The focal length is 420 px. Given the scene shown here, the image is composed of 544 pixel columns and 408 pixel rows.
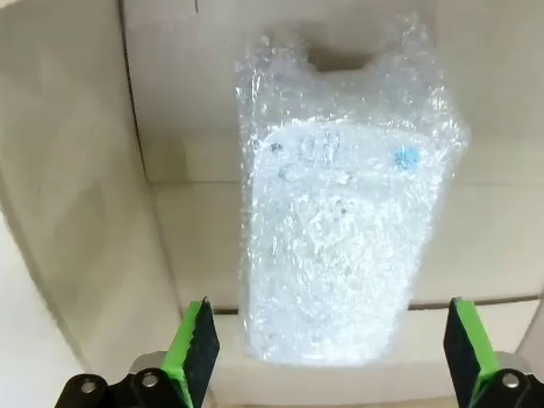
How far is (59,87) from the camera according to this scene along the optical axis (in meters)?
0.13

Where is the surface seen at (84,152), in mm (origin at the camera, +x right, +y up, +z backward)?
(-72, 19, -151)

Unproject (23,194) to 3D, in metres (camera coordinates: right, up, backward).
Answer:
(-0.076, 0.002, -0.114)

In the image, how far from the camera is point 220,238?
0.770ft

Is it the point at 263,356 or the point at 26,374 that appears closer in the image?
the point at 26,374

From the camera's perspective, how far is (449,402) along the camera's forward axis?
0.31 meters

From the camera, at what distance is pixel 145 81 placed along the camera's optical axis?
7.33 inches

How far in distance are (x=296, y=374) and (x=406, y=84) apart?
234mm

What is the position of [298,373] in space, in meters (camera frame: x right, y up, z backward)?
(0.018, -0.129, -0.302)

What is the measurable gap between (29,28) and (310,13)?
112 mm

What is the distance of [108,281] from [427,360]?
23.4 cm

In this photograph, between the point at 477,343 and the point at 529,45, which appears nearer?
the point at 477,343

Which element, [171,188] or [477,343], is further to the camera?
[171,188]

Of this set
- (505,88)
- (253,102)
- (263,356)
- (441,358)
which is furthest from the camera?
(441,358)

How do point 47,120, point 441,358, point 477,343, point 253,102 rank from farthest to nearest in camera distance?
point 441,358 > point 253,102 > point 47,120 > point 477,343

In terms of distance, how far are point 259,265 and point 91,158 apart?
3.17 inches

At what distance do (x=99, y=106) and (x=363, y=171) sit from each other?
0.355 ft

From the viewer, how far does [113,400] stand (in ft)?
0.30

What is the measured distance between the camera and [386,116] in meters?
0.14

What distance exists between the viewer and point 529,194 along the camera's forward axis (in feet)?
0.67

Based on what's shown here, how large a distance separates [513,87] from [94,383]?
0.21m

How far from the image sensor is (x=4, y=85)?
0.10 m

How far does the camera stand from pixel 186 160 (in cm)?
20.9
